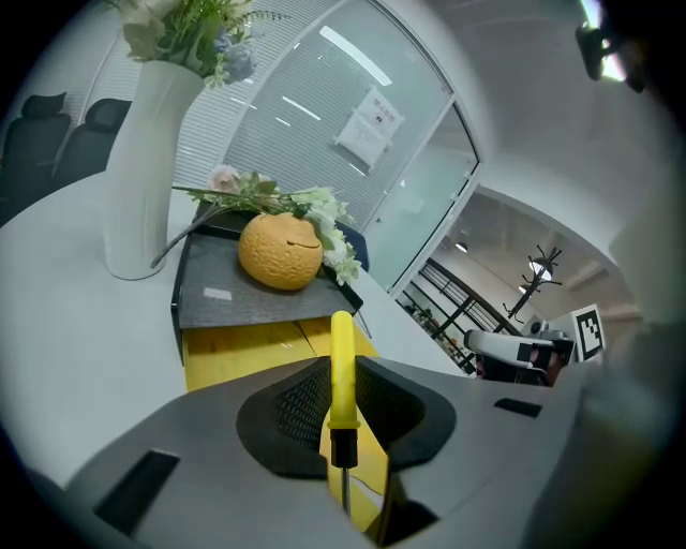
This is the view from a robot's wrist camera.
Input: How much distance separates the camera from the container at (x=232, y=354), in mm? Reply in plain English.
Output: Estimated at 136 mm.
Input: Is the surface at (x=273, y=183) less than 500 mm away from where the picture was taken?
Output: Yep
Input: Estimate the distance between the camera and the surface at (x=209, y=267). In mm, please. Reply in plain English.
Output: 137 mm.
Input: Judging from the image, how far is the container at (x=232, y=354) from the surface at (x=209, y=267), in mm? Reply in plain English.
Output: I'd say 91 mm.
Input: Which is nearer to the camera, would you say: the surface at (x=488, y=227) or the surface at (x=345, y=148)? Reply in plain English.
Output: The surface at (x=345, y=148), I think.
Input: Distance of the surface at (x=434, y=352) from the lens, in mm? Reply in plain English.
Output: It's about 376 mm away.
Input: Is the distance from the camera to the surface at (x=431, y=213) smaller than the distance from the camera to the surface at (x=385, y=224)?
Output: Yep
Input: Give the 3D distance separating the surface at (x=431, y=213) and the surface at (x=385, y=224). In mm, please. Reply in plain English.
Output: Somewhere around 598 mm.
